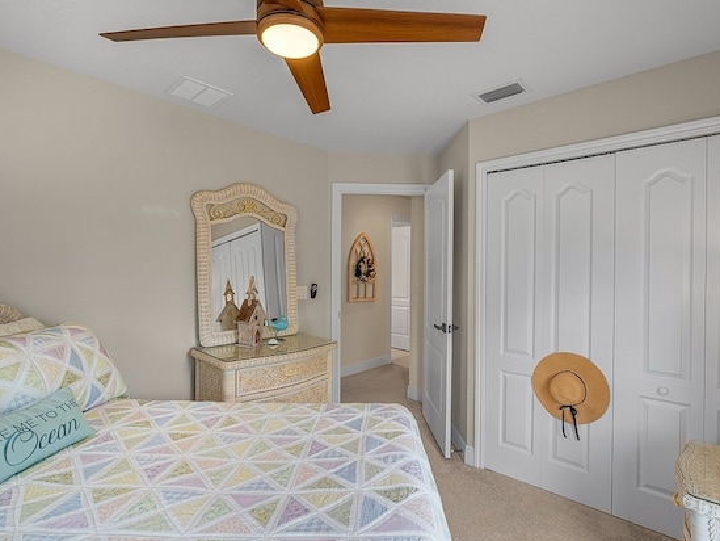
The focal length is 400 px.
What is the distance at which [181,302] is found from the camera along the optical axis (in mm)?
2638

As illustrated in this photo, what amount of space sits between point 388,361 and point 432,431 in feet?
7.88

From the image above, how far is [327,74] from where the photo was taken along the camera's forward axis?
213 centimetres

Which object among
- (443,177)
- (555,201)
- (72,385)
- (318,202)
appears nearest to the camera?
(72,385)

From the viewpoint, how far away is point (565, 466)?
2388 millimetres

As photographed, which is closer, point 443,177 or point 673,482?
point 673,482

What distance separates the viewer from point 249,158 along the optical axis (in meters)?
3.02

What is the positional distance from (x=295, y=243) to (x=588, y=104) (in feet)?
7.45

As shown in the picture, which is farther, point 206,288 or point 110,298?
point 206,288

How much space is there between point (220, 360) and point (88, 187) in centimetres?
119

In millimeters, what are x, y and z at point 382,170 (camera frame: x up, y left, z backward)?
(904, -203, -3618)

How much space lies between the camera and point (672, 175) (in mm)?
2017

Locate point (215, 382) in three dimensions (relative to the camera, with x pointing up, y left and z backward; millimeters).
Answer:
(-680, 874, -2468)

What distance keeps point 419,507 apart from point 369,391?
11.6ft

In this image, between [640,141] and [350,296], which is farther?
[350,296]

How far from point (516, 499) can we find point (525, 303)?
1.17 meters

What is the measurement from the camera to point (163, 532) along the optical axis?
0.97 meters

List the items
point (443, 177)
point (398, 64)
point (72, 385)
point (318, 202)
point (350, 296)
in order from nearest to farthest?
point (72, 385) → point (398, 64) → point (443, 177) → point (318, 202) → point (350, 296)

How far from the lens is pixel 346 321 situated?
516cm

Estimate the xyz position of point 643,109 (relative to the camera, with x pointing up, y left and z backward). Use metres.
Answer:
(0.85, -1.50, -2.09)

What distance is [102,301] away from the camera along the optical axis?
2.27m

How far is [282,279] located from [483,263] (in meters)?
1.55

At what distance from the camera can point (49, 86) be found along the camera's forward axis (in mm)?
2068
